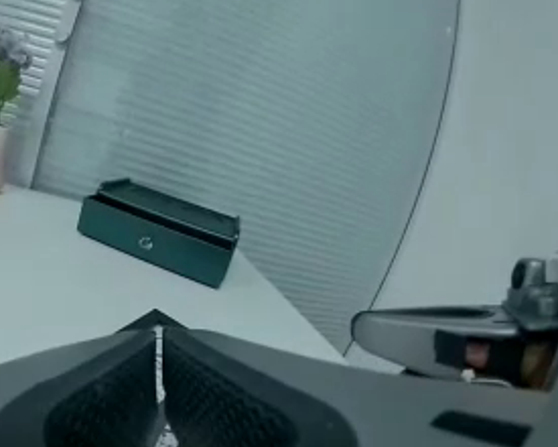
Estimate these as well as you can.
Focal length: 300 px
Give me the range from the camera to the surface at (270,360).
About 9.1 cm.
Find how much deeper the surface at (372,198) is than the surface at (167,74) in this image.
About 37.4 cm.
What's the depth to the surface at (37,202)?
About 42.8 cm.
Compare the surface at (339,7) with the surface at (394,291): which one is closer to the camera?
The surface at (339,7).
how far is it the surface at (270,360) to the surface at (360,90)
About 84.5 cm.
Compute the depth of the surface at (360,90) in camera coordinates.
About 80.8 cm.
